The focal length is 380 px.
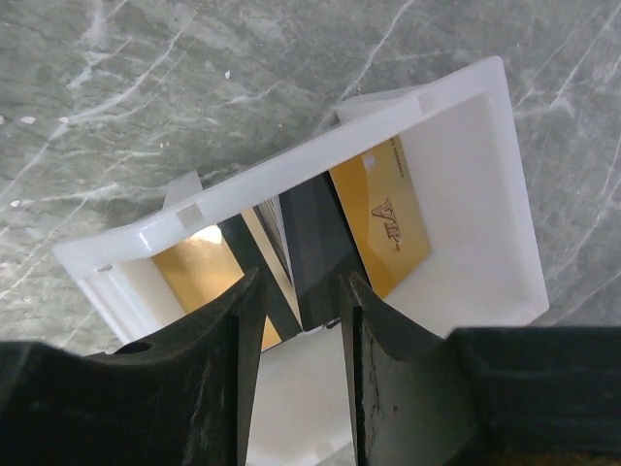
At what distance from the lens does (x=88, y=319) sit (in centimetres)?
18.9

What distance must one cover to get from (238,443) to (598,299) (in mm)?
339

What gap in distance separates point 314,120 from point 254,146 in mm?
35

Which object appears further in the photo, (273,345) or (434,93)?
(273,345)

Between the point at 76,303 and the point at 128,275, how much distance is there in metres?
0.059

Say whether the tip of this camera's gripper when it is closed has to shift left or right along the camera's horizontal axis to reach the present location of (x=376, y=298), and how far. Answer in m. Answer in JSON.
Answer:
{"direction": "right", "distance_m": 0.020}

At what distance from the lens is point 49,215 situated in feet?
0.563

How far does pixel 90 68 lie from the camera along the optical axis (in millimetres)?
163

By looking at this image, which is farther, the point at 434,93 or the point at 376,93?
the point at 376,93

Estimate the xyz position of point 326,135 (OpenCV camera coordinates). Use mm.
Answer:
(3, -31, 125)

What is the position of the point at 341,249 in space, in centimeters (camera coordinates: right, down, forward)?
(1.2, 1.0, 20.0)

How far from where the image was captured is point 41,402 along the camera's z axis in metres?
0.036

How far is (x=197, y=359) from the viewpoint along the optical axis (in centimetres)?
6.9

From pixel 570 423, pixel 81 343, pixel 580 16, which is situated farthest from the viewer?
pixel 580 16

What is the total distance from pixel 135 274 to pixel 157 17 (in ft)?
0.368

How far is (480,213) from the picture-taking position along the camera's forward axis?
6.74 inches

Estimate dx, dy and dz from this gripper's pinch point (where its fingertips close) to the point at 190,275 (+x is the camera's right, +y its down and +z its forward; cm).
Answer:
(-5.8, 0.5, 3.4)

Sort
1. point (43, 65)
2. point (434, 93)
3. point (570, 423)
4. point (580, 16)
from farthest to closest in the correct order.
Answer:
point (580, 16), point (43, 65), point (434, 93), point (570, 423)

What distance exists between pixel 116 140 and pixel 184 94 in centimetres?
3.7

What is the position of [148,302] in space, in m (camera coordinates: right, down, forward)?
(-0.069, 0.029, 0.155)

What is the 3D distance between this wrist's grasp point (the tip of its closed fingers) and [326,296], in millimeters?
56

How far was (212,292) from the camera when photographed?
0.618 feet

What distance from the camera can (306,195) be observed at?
18.5 centimetres

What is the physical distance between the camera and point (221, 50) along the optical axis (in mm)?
178

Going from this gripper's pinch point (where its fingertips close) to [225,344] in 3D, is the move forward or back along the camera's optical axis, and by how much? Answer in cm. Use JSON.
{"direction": "back", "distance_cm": 6.0}

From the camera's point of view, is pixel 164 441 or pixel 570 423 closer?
pixel 570 423

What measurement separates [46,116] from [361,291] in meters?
0.154
